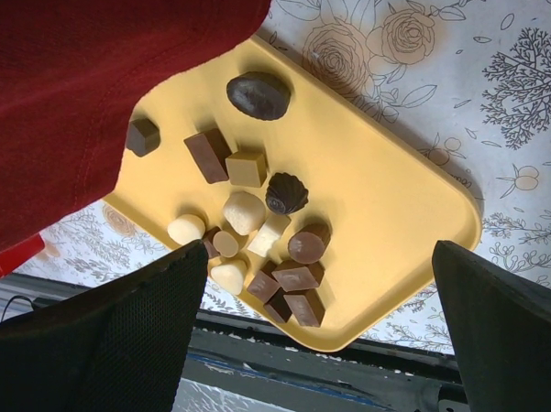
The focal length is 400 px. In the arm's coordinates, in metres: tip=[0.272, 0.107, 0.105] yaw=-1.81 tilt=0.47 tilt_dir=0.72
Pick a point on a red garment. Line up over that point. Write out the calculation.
Red garment: pixel (51, 55)
Going straight down, the gripper lands at: (385, 145)
Offset right in the picture ≈ -0.047 m
Offset up in the picture ≈ 0.077 m
Picture right, in the arm's axes = (cos(yaw), sin(yaw)) = (cos(-1.81), sin(-1.81)) = (-0.237, -0.972)
Picture up, in the arm's axes = (-sin(yaw), cos(yaw)) = (0.972, -0.237)
Move = offset right × picture right + offset up × picture up = -0.047 × (-0.237, -0.972) + 0.077 × (0.972, -0.237) = (0.086, 0.027) m
Goal = tip + move = (0.272, 0.107) + (0.086, 0.027) = (0.358, 0.134) m
Distance to move = √(0.086² + 0.027²) = 0.090 m
Lined up to begin with (within 0.02 m)? 0.090 ≥ 0.02, so no
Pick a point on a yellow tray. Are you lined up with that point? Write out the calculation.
Yellow tray: pixel (393, 206)
Going straight down, the gripper lands at: (385, 145)
Offset right in the picture ≈ 0.006 m
Offset up in the picture ≈ -0.047 m
Picture right, in the arm's axes = (cos(yaw), sin(yaw)) = (cos(-1.81), sin(-1.81)) = (-0.237, -0.972)
Picture up, in the arm's axes = (-sin(yaw), cos(yaw)) = (0.972, -0.237)
Move = offset right × picture right + offset up × picture up = 0.006 × (-0.237, -0.972) + (-0.047) × (0.972, -0.237) = (-0.047, 0.005) m
Goal = tip + move = (0.272, 0.107) + (-0.047, 0.005) = (0.225, 0.112) m
Distance to move = √((-0.047)² + 0.005²) = 0.047 m
Lined up (within 0.02 m)? 0.047 ≥ 0.02, so no
